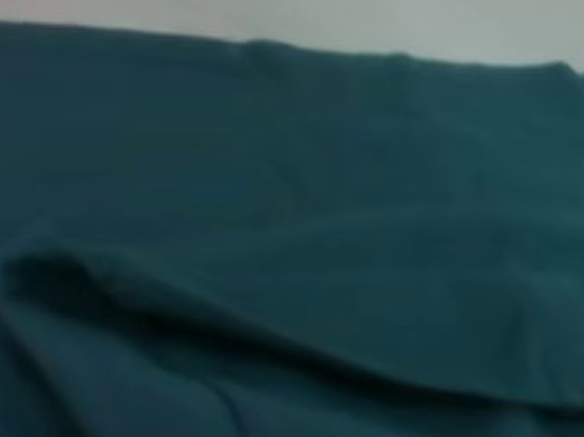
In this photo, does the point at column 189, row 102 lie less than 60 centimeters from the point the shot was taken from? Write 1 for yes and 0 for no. 1
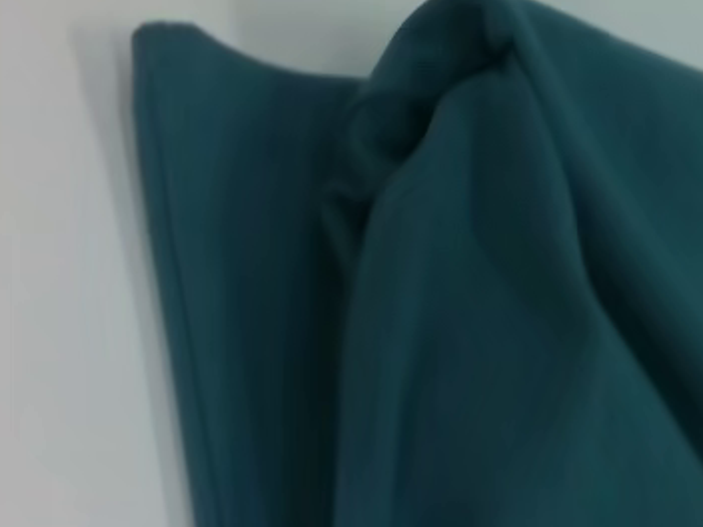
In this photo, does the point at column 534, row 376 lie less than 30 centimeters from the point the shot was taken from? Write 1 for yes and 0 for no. 1
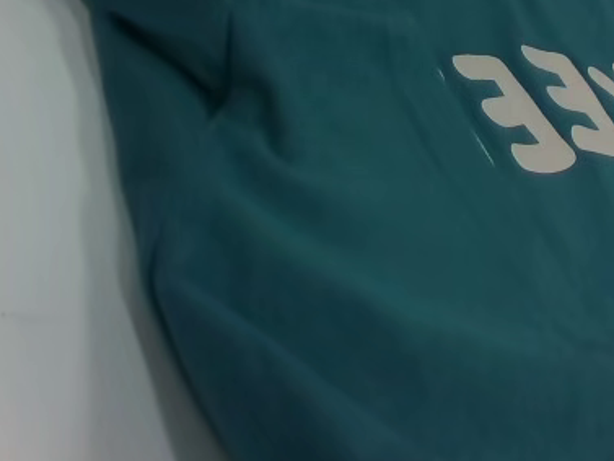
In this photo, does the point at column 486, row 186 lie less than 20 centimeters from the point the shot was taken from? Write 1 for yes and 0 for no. 0
